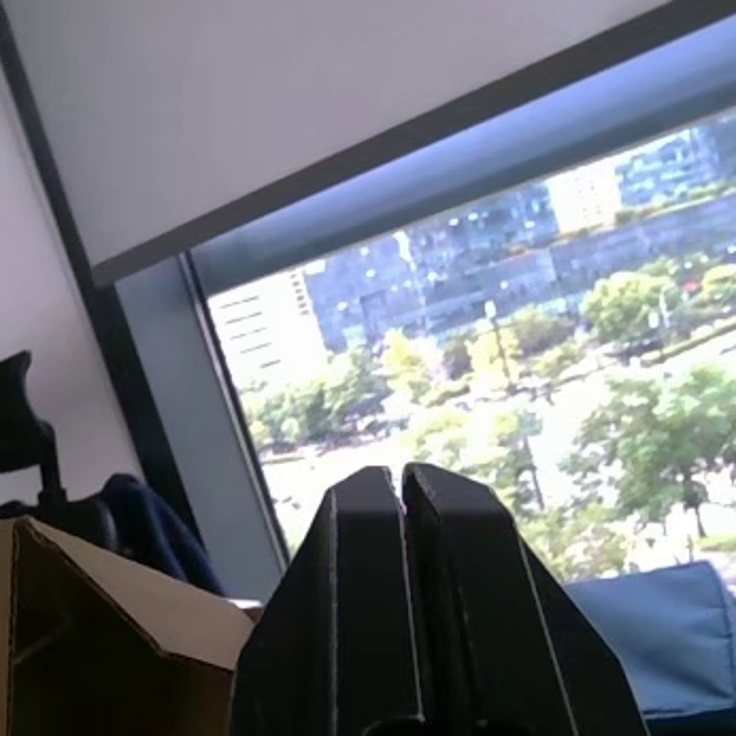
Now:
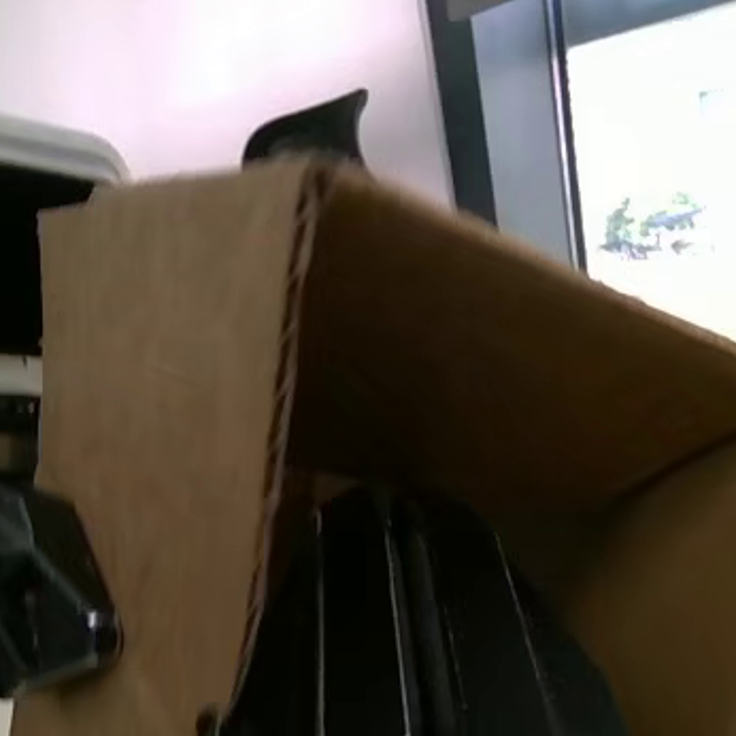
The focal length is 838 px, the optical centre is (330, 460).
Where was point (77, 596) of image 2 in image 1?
on the gripper
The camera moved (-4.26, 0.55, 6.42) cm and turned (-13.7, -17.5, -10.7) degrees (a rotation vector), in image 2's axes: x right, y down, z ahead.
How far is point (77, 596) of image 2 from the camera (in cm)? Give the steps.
In image 1: it moves with the camera, so can't triangulate
Estimated depth ≈ 9.7 cm
